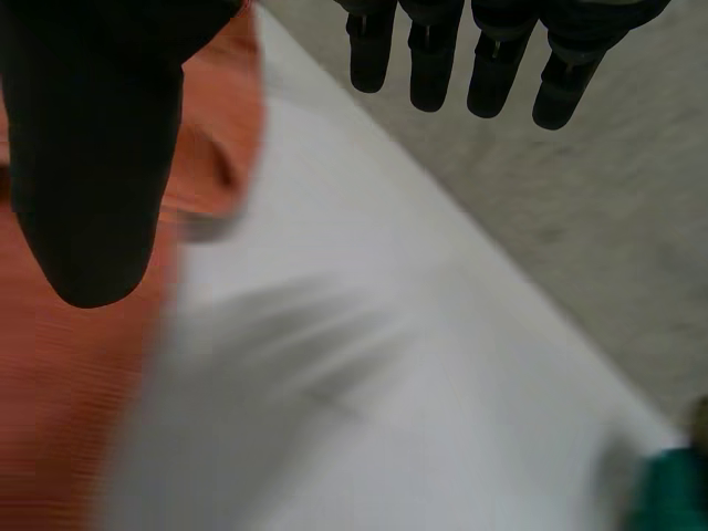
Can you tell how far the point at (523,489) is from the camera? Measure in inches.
Around 11.7 in
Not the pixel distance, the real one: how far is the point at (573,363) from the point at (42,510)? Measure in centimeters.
Around 54.0 cm
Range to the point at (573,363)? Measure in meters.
Around 0.530 m
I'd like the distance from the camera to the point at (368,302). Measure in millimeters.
Around 346 mm
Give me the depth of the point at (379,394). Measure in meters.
Around 0.281 m
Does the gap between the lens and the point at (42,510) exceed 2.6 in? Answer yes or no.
Yes
